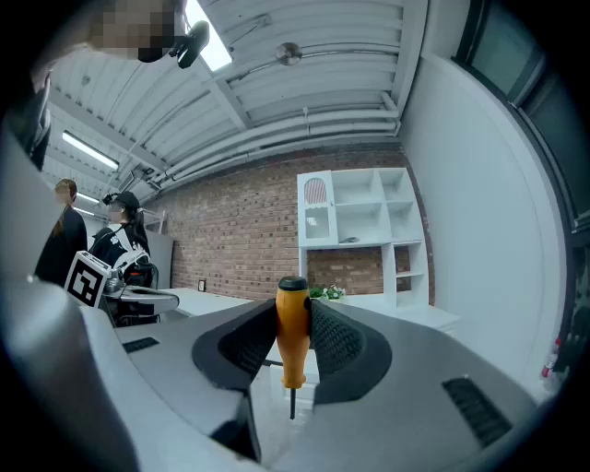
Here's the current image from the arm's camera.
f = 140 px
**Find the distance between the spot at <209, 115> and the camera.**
1283mm or so.

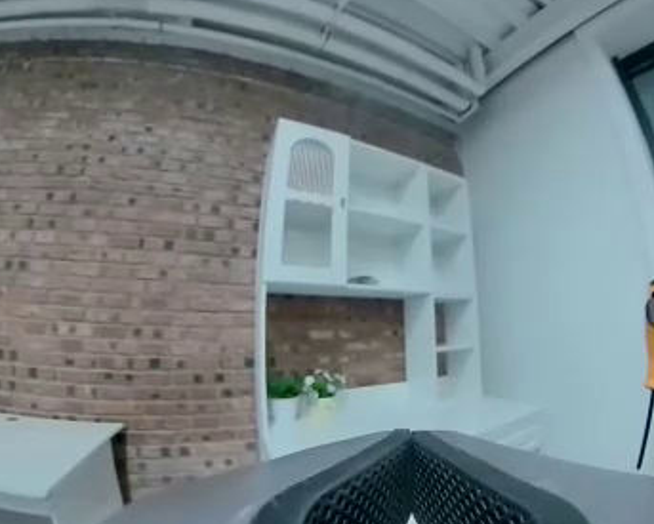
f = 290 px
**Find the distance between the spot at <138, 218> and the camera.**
1164mm or so.

